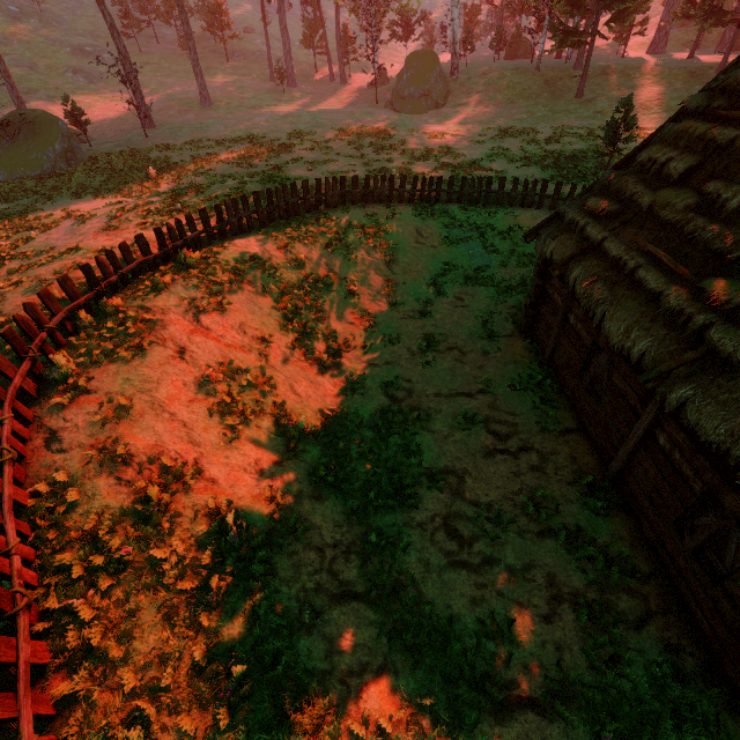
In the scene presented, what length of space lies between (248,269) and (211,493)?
7731 millimetres

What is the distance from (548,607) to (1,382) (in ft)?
39.2

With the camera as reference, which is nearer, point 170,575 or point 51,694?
point 51,694

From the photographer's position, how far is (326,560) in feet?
23.6

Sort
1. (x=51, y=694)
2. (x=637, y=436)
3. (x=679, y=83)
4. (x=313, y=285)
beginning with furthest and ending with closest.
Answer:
1. (x=679, y=83)
2. (x=313, y=285)
3. (x=637, y=436)
4. (x=51, y=694)

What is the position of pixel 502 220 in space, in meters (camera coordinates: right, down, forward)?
(6.42, -7.27, 17.95)

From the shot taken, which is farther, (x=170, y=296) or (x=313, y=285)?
(x=313, y=285)

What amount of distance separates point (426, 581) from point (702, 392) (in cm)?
566

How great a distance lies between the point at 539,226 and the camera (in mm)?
10648

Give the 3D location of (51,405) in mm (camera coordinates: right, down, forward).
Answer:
(-6417, 710, 7453)

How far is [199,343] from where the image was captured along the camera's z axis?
369 inches

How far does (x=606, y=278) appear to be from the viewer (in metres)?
8.12

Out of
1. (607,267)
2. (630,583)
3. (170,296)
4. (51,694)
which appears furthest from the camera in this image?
(170,296)

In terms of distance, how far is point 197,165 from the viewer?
2600 centimetres

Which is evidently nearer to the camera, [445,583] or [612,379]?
[445,583]

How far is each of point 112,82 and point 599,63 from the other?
199 ft

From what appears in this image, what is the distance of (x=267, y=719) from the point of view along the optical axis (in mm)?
5012

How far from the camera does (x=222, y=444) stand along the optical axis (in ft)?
25.9

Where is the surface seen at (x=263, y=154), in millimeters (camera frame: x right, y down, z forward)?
(-8012, -16155, 27719)

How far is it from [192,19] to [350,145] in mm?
74598

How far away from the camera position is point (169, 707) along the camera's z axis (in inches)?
189

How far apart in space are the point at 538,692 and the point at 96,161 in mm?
38368

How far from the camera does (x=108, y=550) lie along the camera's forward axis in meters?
5.82
